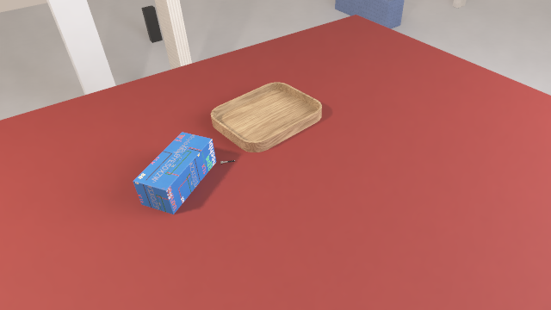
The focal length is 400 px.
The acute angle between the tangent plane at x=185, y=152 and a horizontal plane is 0 deg.
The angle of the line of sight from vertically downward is 51 deg.
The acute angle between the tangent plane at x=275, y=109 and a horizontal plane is 0 deg.
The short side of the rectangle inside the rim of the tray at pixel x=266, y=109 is 5.3 in.
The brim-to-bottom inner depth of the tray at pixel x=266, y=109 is 0.7 in.
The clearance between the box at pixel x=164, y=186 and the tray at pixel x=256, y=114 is 2.0 in.
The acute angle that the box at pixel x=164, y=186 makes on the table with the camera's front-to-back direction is 25 deg.
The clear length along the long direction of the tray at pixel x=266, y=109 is 6.5 in.
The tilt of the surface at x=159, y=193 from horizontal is 89 deg.
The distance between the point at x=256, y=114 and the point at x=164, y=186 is 10.2 in.
